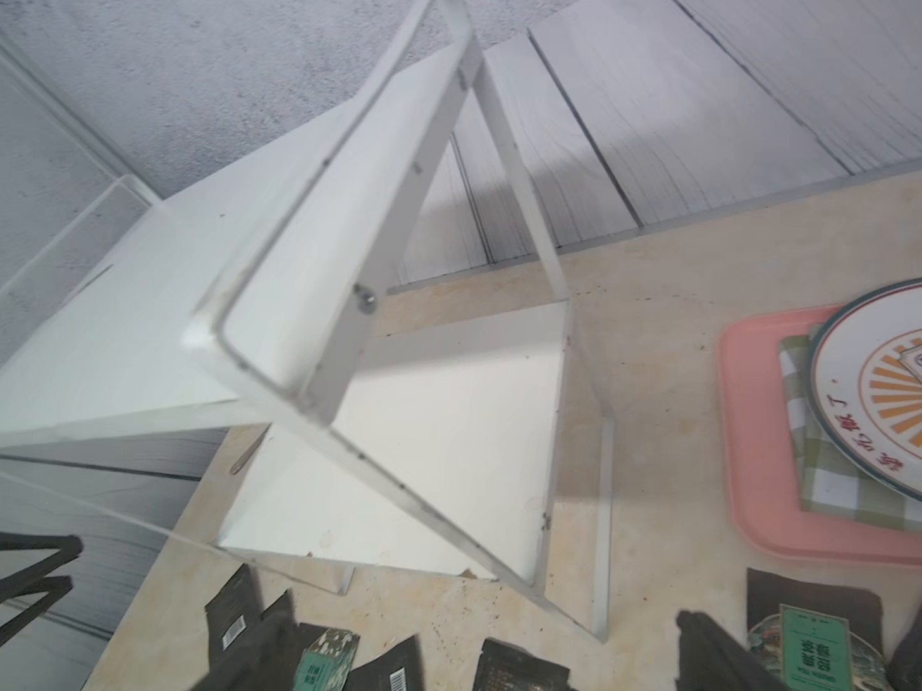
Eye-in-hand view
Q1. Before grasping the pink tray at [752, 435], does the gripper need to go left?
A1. no

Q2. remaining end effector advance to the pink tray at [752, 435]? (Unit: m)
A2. 0.242 m

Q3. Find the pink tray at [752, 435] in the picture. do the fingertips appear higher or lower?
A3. lower

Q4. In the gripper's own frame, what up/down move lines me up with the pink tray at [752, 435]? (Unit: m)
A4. 0.112 m down

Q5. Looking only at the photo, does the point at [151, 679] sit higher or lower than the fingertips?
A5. lower

